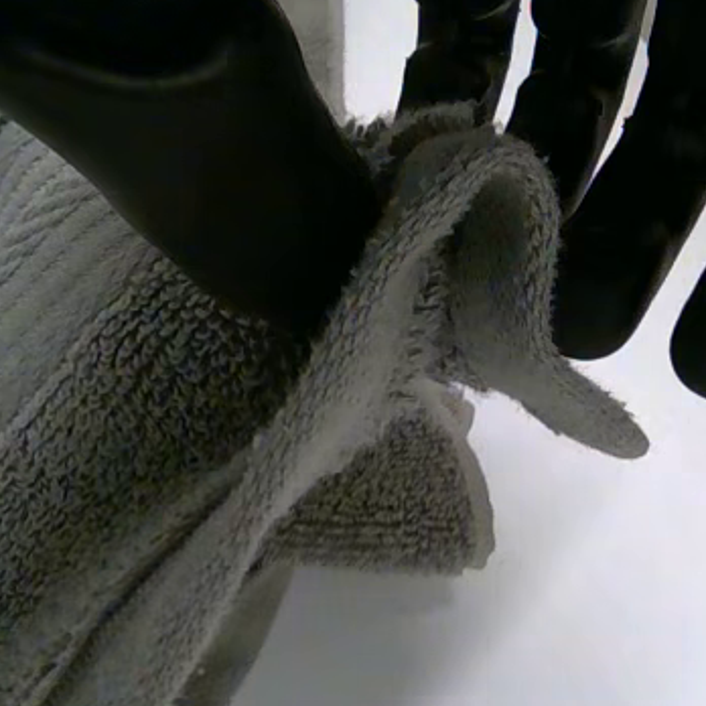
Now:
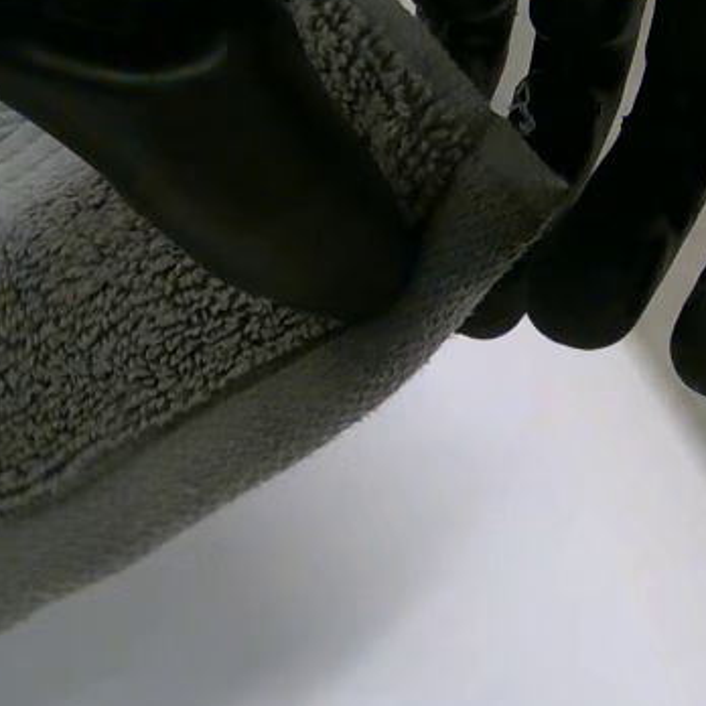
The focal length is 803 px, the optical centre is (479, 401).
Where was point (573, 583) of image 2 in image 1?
out of view
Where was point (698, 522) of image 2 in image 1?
out of view
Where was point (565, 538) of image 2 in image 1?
out of view
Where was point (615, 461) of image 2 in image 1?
out of view
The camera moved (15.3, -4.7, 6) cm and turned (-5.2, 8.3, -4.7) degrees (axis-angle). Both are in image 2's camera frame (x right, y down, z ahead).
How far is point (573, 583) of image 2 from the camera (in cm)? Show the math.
In image 1: out of view, so can't triangulate
Depth by eye ≈ 47.1 cm
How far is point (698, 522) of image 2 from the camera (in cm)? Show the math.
In image 1: out of view, so can't triangulate
Depth by eye ≈ 61.5 cm
